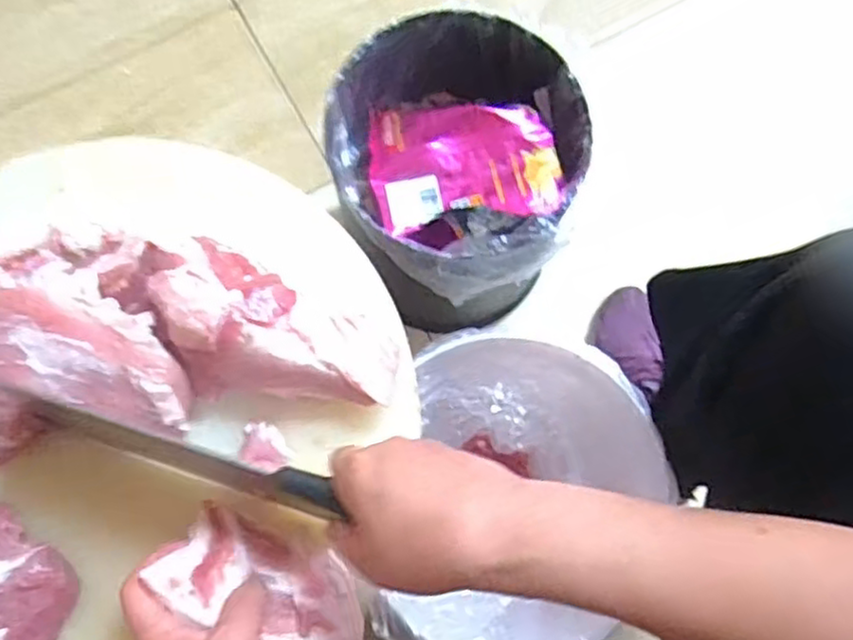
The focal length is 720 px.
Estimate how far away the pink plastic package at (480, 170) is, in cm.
61.7
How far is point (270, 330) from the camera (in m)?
0.426
